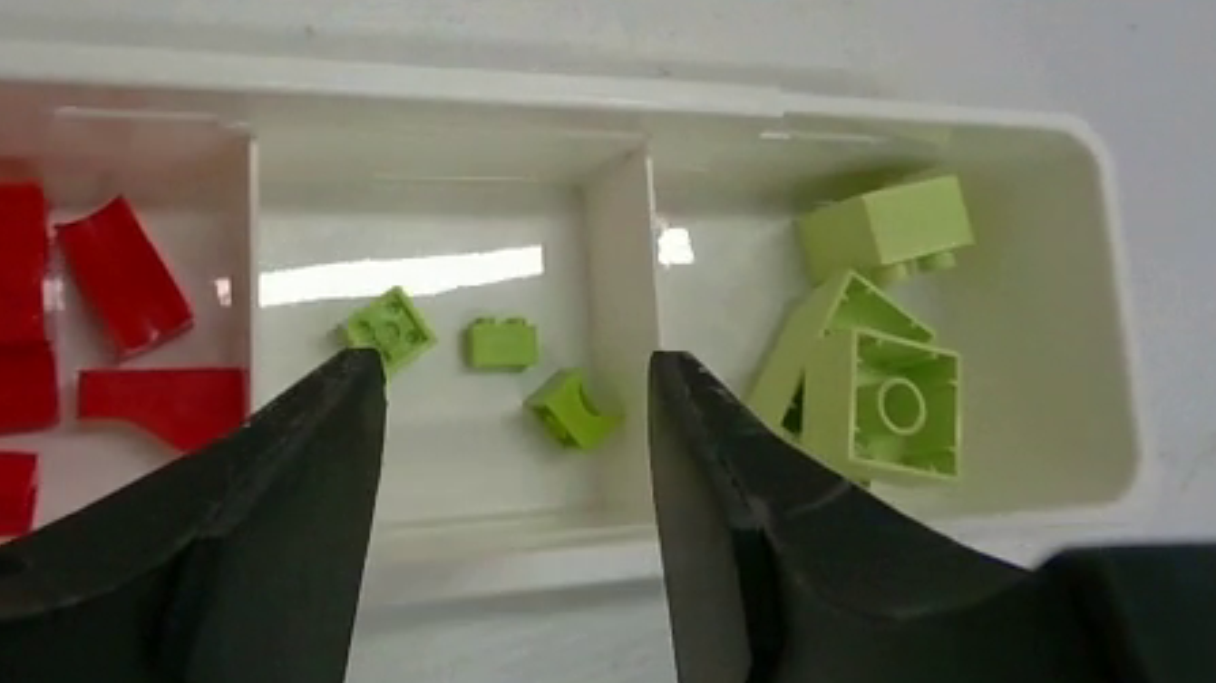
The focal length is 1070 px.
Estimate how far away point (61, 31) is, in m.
0.242
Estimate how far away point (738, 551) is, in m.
0.079
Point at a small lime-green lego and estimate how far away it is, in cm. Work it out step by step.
Location: (896, 229)
Edges: (806, 255), (967, 214)
Span in the image = sqrt((967 - 806)^2 + (255 - 214)^2) = 166 px
True span: about 4.3 cm
Depth = focal length * true span / span in the image = 1070 * 4.3 / 166 = 27.7 cm
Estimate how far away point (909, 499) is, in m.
0.250
